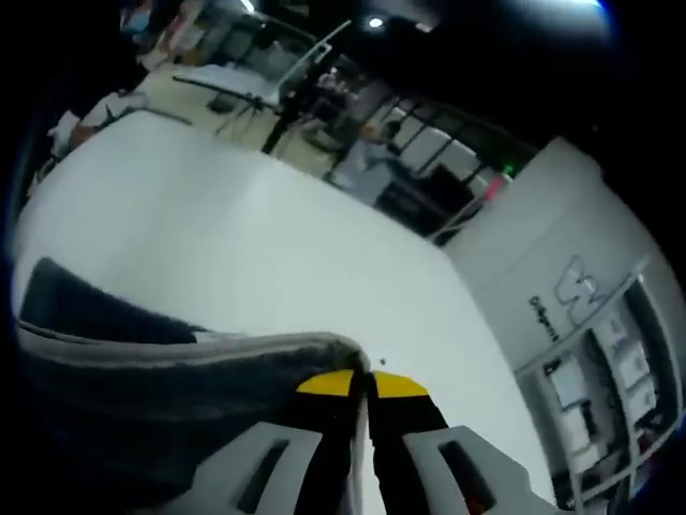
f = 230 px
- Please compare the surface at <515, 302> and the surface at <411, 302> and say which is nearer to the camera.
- The surface at <411, 302>
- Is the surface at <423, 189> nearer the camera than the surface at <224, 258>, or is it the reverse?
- The surface at <224, 258>
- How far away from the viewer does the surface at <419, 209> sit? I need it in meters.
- Roughly 2.30 metres
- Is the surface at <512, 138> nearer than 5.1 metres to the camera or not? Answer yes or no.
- Yes
